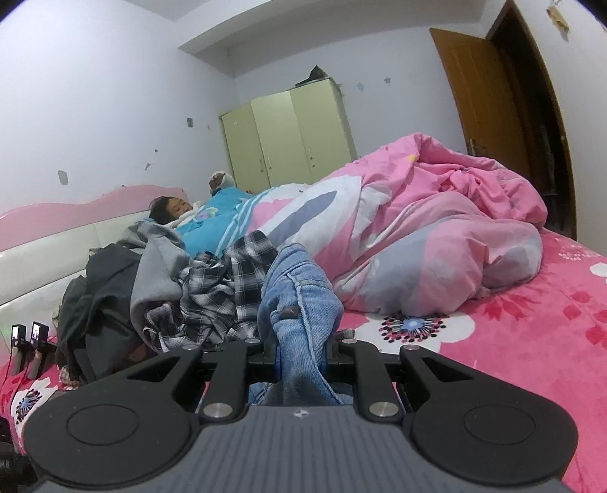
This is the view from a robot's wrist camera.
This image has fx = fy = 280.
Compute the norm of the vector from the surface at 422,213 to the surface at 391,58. Straight-line distance, the surface at 422,213 to the surface at 391,58: 2.30 metres.
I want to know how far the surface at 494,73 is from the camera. The camera's distance to the surface at 494,73 comes out to 1.74 metres.
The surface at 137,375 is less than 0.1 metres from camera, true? yes
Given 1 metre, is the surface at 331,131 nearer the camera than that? no
